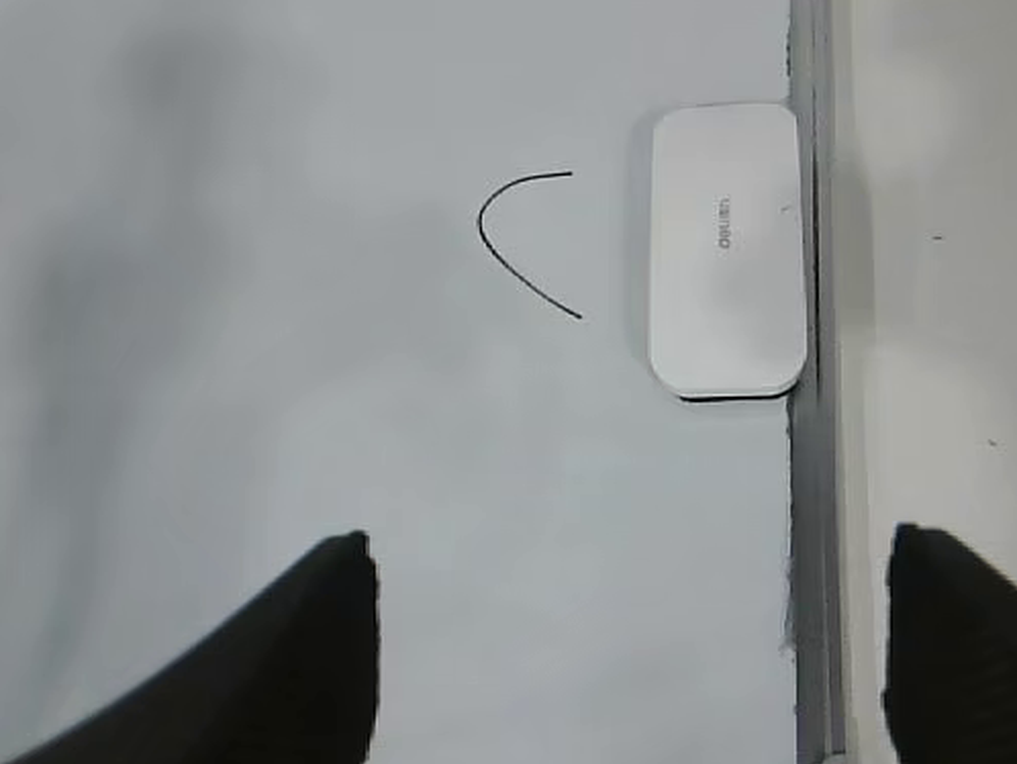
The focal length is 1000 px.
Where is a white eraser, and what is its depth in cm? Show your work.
Pixel: (728, 305)
Edges: (652, 254), (801, 249)
Span in the image = √((801 - 652)² + (254 - 249)²) = 149 px
Physical span ≈ 5.8 cm
Depth = focal length · physical span / span in the image = 1000 · 5.8 / 149 = 38.9 cm
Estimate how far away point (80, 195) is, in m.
0.480
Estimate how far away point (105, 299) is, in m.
0.457
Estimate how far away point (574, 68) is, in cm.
46.8
